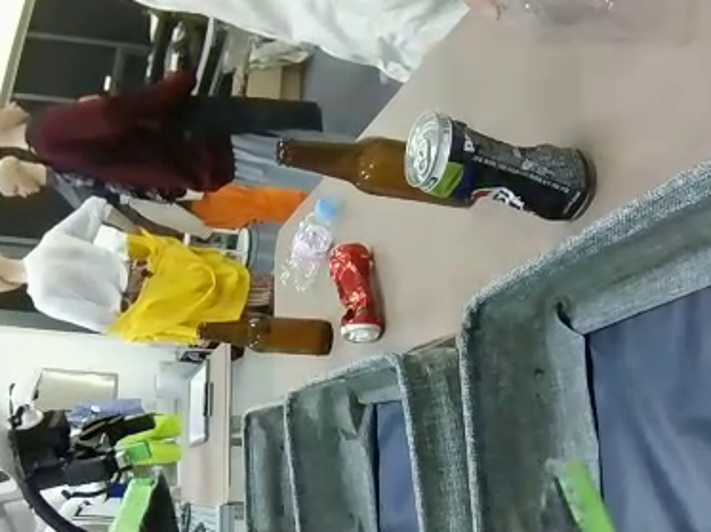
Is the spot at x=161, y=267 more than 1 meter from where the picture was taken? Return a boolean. true
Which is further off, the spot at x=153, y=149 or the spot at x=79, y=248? the spot at x=79, y=248
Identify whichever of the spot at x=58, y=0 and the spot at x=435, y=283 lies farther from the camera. the spot at x=58, y=0
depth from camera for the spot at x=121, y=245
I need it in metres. 2.73 meters
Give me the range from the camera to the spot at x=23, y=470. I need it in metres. 0.72 meters
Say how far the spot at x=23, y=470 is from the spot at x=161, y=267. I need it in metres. 2.06 meters
